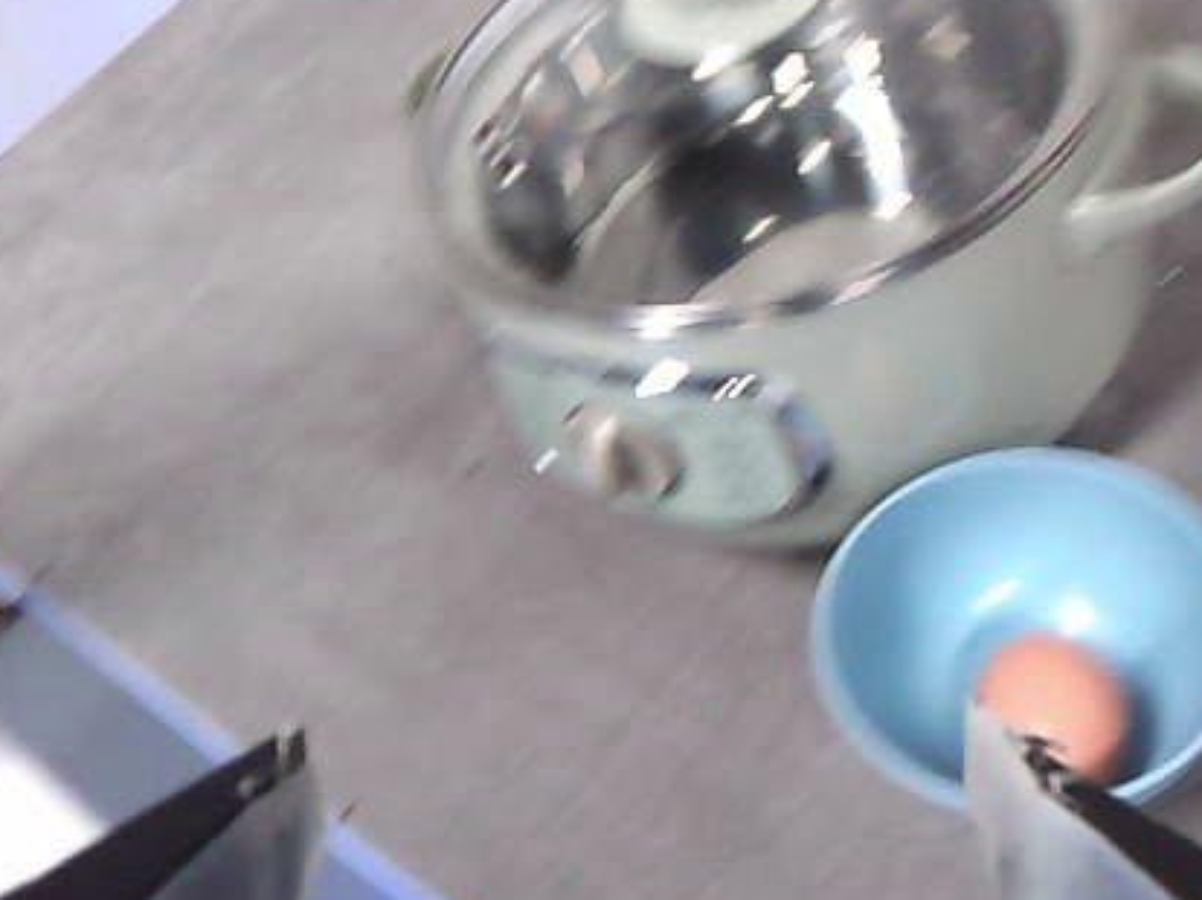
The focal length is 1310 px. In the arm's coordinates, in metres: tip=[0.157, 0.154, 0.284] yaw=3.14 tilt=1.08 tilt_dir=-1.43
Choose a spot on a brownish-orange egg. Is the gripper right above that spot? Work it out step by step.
Brownish-orange egg: at (1058, 704)
Where the gripper would land: below the image
Gap right in the image ≈ 0.061 m
Gap up in the image ≈ 0.133 m
Image right, in the arm's axes = (cos(yaw), sin(yaw)) = (cos(3.14), sin(3.14)) = (-1.000, 0.002)
Image up, in the arm's axes = (-sin(yaw), cos(yaw)) = (-0.002, -1.000)
Move = gap right * image right + gap up * image up = 0.061 * (-1.000, 0.002) + 0.133 * (-0.002, -1.000) = (-0.061, -0.133) m
Goal = tip + move = (0.157, 0.154) + (-0.061, -0.133) = (0.096, 0.021) m
Length of the move = sqrt((-0.061)^2 + (-0.133)^2) = 0.146 m
Lined up (within 0.02 m)? 0.146 >= 0.02, so no
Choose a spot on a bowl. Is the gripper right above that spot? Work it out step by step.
Bowl: at (1035, 614)
Where the gripper would land: below the image
Gap right in the image ≈ 0.062 m
Gap up in the image ≈ 0.179 m
Image right, in the arm's axes = (cos(yaw), sin(yaw)) = (cos(3.14), sin(3.14)) = (-1.000, 0.002)
Image up, in the arm's axes = (-sin(yaw), cos(yaw)) = (-0.002, -1.000)
Move = gap right * image right + gap up * image up = 0.062 * (-1.000, 0.002) + 0.179 * (-0.002, -1.000) = (-0.062, -0.179) m
Goal = tip + move = (0.157, 0.154) + (-0.062, -0.179) = (0.095, -0.025) m
Length of the move = sqrt((-0.062)^2 + (-0.179)^2) = 0.189 m
Lined up (within 0.02 m)? 0.189 >= 0.02, so no
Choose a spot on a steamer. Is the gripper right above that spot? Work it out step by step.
Steamer: at (820, 198)
Where the gripper would land: below the image
Gap right in the image ≈ 0.011 m
Gap up in the image ≈ 0.375 m
Image right, in the arm's axes = (cos(yaw), sin(yaw)) = (cos(3.14), sin(3.14)) = (-1.000, 0.002)
Image up, in the arm's axes = (-sin(yaw), cos(yaw)) = (-0.002, -1.000)
Move = gap right * image right + gap up * image up = 0.011 * (-1.000, 0.002) + 0.375 * (-0.002, -1.000) = (-0.012, -0.375) m
Goal = tip + move = (0.157, 0.154) + (-0.012, -0.375) = (0.145, -0.221) m
Length of the move = sqrt((-0.012)^2 + (-0.375)^2) = 0.375 m
Lined up (within 0.02 m)? 0.375 >= 0.02, so no
